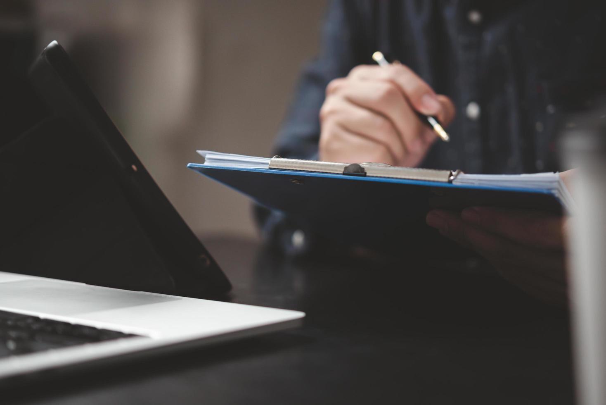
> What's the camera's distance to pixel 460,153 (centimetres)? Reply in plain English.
It's roughly 96.2 centimetres from the lens.
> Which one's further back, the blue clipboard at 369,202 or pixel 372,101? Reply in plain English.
Pixel 372,101.
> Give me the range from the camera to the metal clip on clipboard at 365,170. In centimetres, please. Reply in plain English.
Around 42.1 centimetres.
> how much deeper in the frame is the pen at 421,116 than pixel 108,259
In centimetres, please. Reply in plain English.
Just about 20.9 centimetres.
